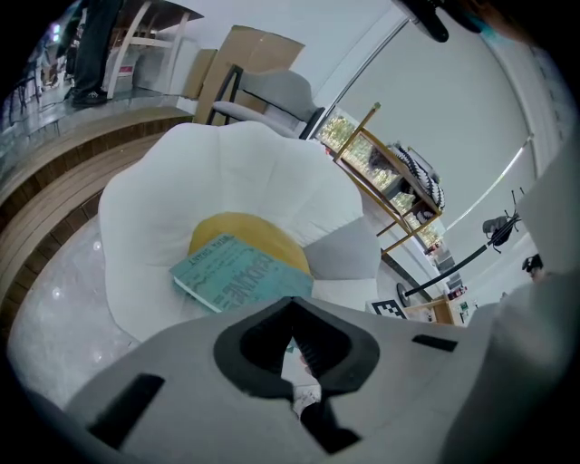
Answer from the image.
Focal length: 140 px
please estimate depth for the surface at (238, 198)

around 17.7 in

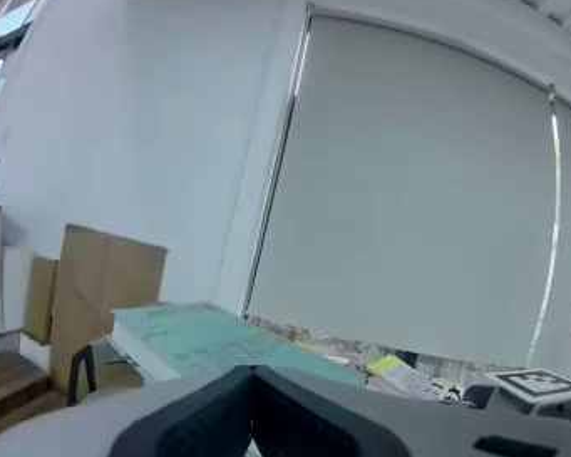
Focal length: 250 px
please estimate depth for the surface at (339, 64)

around 50.8 in

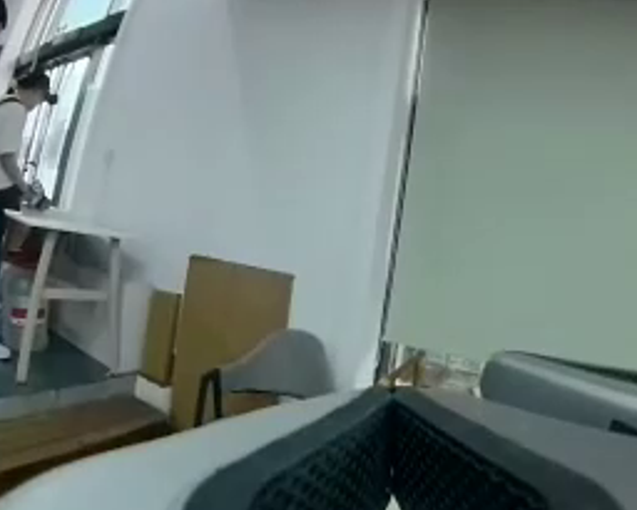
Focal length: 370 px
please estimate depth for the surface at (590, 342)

around 50.0 in

